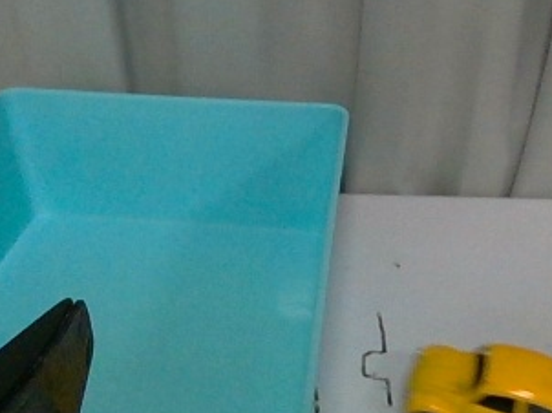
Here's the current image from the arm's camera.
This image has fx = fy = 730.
Estimate depth: the yellow beetle toy. (in mm) Use a full sentence.
Answer:
The range from the camera to the yellow beetle toy is 375mm.
